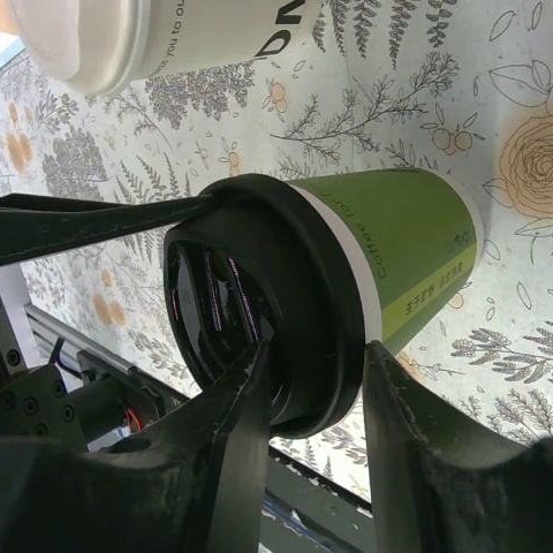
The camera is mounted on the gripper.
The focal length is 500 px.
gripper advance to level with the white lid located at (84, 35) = 0.09 metres.
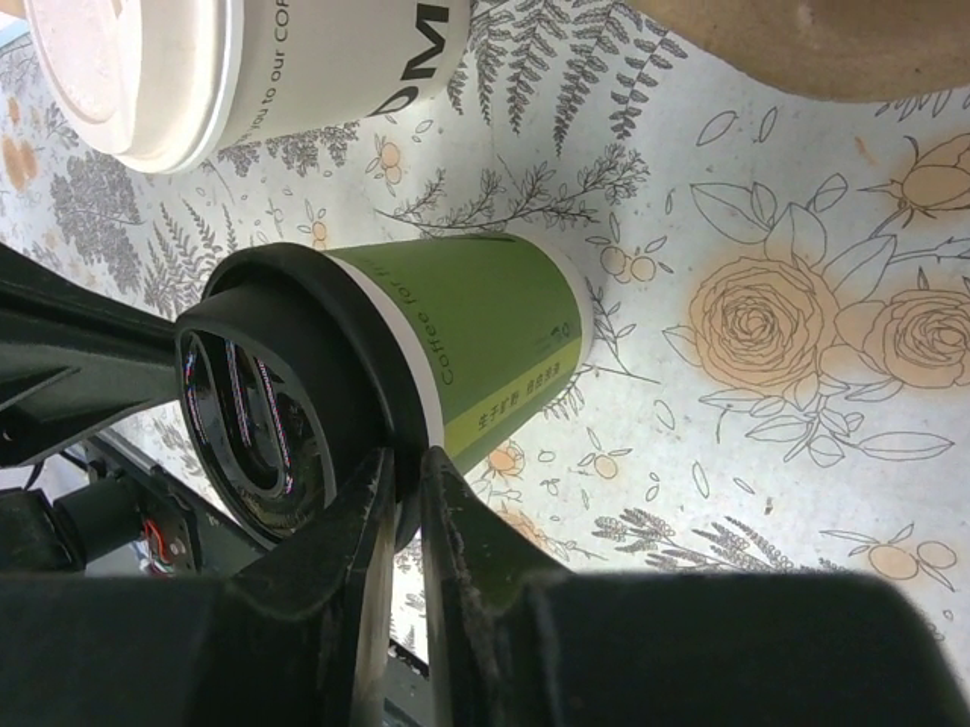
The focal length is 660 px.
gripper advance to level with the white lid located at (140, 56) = 0.06 metres.
